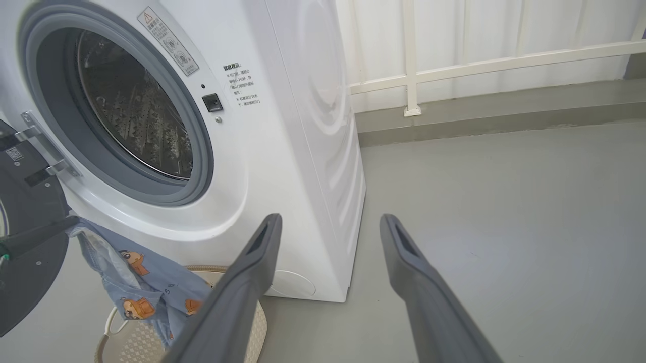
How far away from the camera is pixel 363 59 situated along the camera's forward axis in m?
0.96

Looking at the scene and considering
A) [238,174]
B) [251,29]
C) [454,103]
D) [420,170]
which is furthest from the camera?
[454,103]

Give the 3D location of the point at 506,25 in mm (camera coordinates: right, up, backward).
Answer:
(640, 546, -827)

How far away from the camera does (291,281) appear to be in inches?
17.84

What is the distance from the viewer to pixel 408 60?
35.79 inches

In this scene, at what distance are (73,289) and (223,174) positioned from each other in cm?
79.6

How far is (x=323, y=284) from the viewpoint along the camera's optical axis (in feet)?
1.44

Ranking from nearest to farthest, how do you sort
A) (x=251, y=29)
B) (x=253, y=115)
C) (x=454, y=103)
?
(x=251, y=29)
(x=253, y=115)
(x=454, y=103)

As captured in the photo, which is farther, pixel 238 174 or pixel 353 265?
pixel 353 265

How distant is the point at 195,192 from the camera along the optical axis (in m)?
0.40

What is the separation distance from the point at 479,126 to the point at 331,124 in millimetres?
718

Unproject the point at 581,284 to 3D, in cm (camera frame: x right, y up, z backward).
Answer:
(44.1, -17.5, -39.8)

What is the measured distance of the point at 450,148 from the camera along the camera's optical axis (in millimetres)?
873

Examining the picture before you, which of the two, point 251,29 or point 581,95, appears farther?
point 581,95

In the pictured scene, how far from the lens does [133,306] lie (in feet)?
1.08

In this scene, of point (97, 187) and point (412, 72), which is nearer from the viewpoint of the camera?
point (97, 187)

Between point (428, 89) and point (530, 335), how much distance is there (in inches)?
36.40

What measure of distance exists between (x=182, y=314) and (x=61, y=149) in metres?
0.35

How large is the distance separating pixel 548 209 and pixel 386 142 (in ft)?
1.85

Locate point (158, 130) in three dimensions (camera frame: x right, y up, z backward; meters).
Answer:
(-0.353, 0.111, -0.520)

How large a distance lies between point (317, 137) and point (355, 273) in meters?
0.33

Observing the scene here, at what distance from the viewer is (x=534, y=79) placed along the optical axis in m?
0.93

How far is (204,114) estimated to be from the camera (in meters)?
0.31
